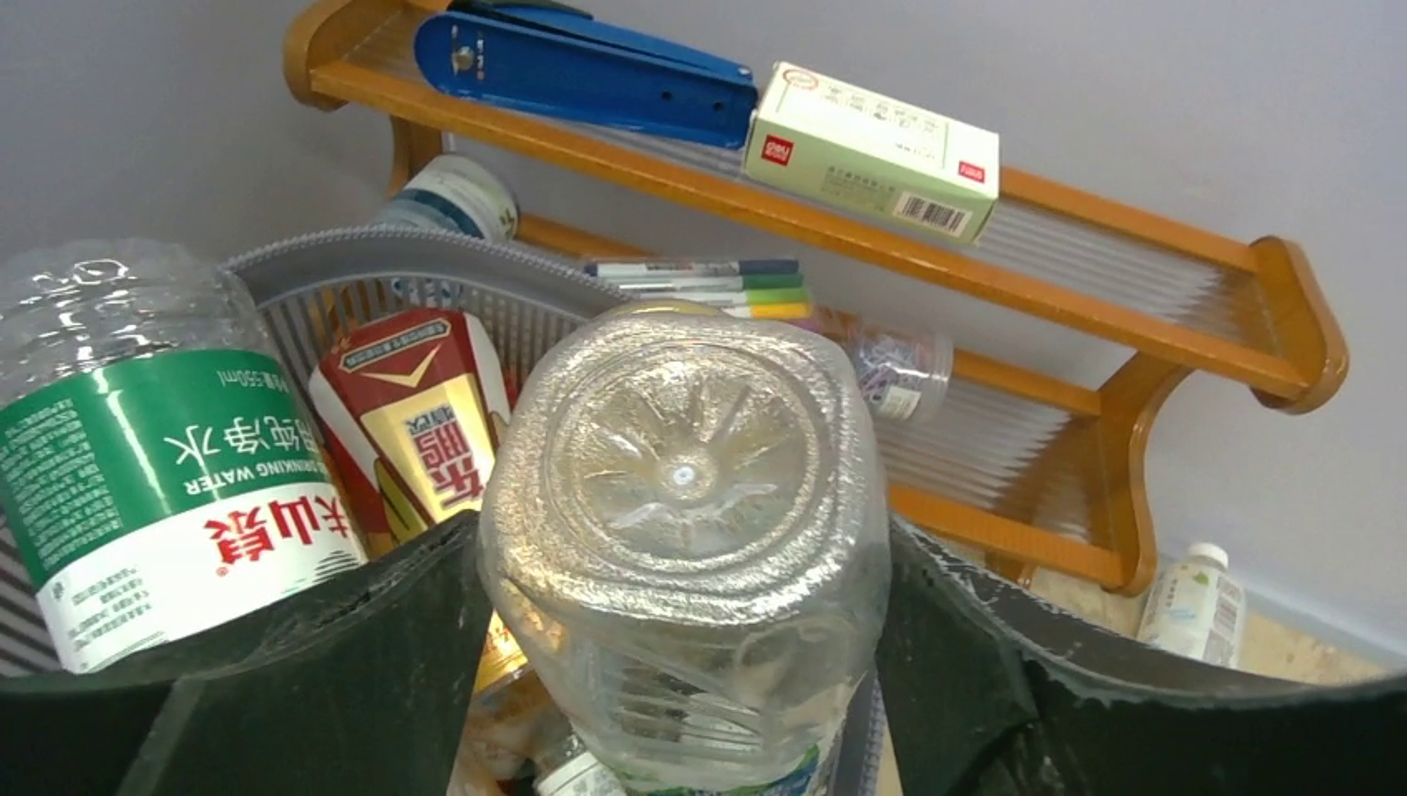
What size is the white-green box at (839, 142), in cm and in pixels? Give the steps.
Actual size ≈ 11.0 cm
Opposite edges: (755, 116), (997, 193)
Size in the image = √((997 − 755)² + (193 − 116)²) = 254 px
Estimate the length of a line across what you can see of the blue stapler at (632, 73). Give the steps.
Actual size ≈ 15.4 cm
Opposite edges: (417, 35), (757, 95)
Size in the image = √((757 − 417)² + (95 − 35)²) = 345 px
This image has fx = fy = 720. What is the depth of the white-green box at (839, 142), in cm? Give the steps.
Depth = focal length × actual size ÷ size in the image = 720 × 11.0 ÷ 254 = 31.2 cm
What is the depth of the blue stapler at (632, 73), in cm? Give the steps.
Depth = focal length × actual size ÷ size in the image = 720 × 15.4 ÷ 345 = 32.1 cm
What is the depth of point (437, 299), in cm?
27.7
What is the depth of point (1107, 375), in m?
0.481
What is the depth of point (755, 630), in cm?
9.6
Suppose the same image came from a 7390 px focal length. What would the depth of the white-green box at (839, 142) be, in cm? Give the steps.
Depth = focal length × actual size ÷ size in the image = 7390 × 11.0 ÷ 254 = 320.0 cm
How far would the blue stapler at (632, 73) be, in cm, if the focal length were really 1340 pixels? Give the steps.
Depth = focal length × actual size ÷ size in the image = 1340 × 15.4 ÷ 345 = 59.8 cm
